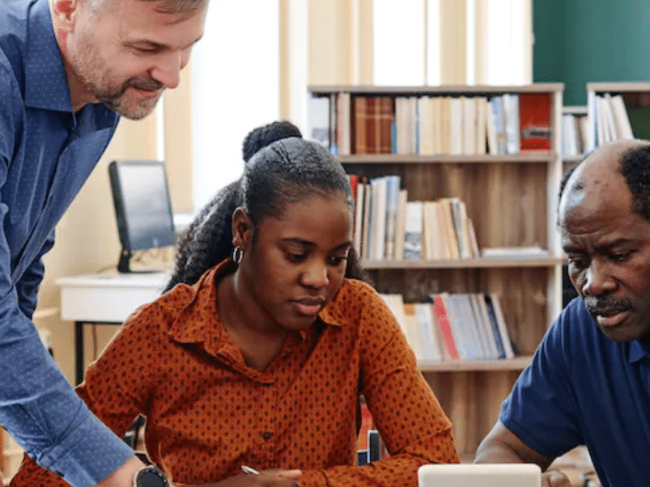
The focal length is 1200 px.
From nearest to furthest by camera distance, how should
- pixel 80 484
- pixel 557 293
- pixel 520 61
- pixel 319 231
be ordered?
pixel 80 484 → pixel 319 231 → pixel 557 293 → pixel 520 61

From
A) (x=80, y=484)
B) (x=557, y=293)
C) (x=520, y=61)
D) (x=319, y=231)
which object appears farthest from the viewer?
(x=520, y=61)

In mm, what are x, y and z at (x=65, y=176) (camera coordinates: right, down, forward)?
(-375, -96, 1719)

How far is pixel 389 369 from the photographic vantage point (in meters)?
1.92

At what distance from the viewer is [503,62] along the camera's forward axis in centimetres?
780

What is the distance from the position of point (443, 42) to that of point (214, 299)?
5.31m

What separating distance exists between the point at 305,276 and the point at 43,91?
49cm

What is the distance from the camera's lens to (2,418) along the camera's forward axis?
1.38 metres

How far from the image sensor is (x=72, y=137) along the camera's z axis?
1673 millimetres

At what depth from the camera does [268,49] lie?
6329 mm

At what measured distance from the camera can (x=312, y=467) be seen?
74.3 inches

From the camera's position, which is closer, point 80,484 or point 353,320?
point 80,484

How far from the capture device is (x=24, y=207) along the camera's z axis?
1.62m

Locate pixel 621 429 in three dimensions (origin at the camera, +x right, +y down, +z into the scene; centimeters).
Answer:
(45, 28, 183)

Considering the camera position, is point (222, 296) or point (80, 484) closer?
point (80, 484)

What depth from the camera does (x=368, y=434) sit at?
239 centimetres

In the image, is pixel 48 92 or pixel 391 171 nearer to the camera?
pixel 48 92

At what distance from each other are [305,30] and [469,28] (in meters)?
1.36

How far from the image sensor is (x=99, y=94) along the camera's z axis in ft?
5.11

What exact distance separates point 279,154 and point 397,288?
276 centimetres

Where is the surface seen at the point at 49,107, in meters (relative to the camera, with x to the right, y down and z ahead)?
(-0.37, -0.18, 1.59)

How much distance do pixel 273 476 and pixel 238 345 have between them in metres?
0.26

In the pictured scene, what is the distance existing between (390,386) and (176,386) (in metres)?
0.34
